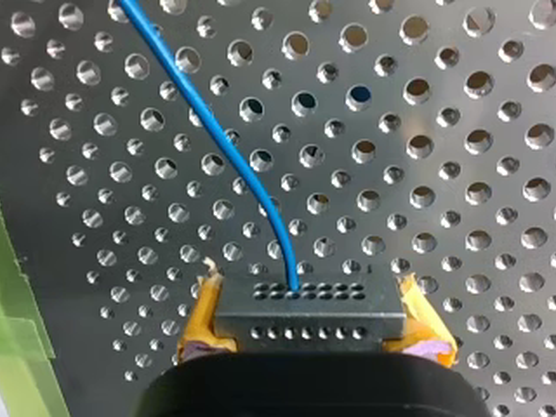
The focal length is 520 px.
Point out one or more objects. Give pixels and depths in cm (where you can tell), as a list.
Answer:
- black connector (310, 315): 11.0 cm
- blue cable (291, 261)

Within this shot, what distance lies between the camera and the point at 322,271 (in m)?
0.221

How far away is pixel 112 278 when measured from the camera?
24.6 cm

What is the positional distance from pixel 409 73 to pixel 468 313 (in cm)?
10.3

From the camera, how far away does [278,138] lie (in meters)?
0.200

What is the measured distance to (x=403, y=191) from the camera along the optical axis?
0.198 meters

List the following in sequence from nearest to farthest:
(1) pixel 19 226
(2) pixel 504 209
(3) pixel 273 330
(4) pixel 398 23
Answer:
(3) pixel 273 330 → (4) pixel 398 23 → (2) pixel 504 209 → (1) pixel 19 226

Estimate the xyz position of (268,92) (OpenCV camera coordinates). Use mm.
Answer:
(-3, -42, 192)

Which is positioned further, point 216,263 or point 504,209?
point 216,263

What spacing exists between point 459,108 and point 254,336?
4.52 inches

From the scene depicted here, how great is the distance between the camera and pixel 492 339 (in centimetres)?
21.9

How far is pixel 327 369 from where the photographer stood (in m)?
0.079

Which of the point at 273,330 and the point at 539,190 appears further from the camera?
the point at 539,190

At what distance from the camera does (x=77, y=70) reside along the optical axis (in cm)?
20.3

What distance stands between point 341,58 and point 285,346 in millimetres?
109

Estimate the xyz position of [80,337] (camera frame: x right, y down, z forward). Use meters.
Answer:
(-0.099, 0.065, 0.267)

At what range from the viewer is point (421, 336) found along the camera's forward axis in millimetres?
110

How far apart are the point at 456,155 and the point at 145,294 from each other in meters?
0.151
